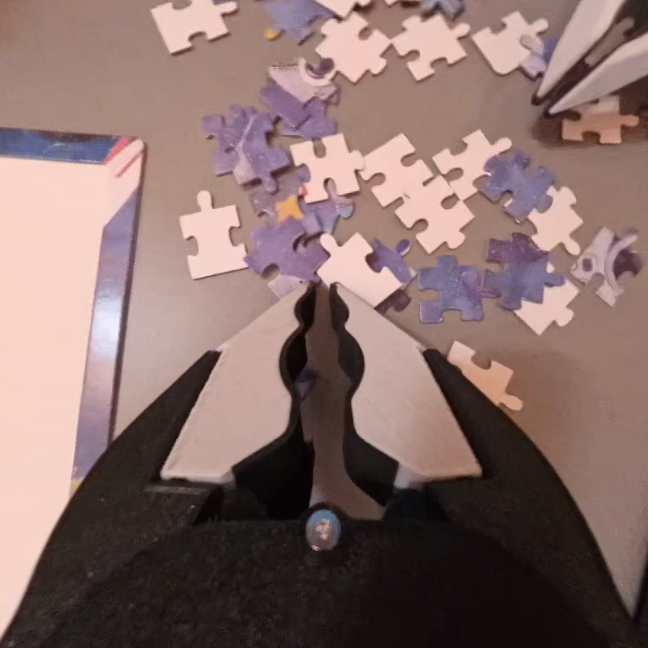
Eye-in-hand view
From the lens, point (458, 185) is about 16.2 cm away.
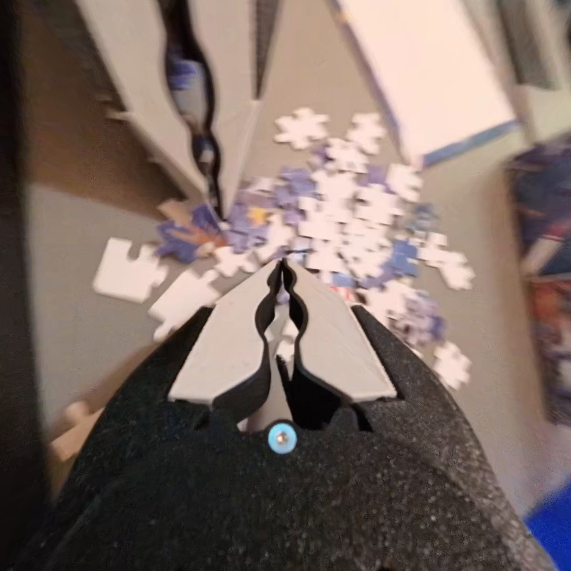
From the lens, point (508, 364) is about 23.8 cm away.
